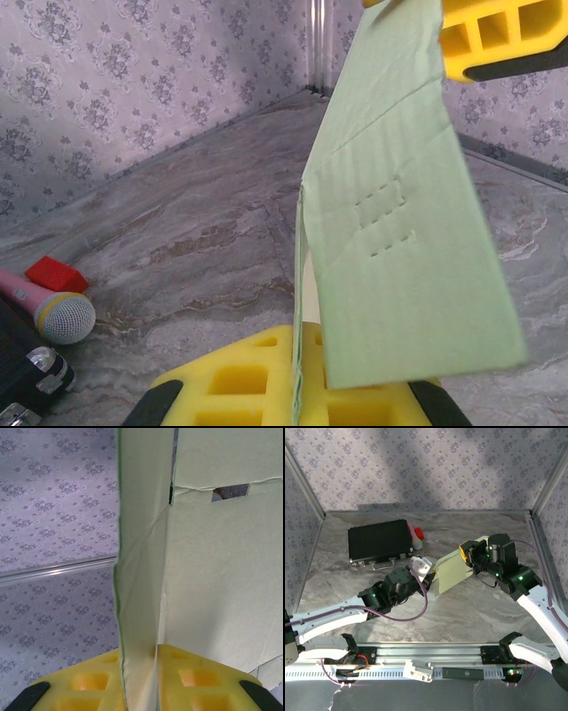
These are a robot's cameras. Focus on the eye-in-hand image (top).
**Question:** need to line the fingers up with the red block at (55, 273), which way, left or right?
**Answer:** left

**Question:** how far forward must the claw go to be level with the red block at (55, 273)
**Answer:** 0.257 metres

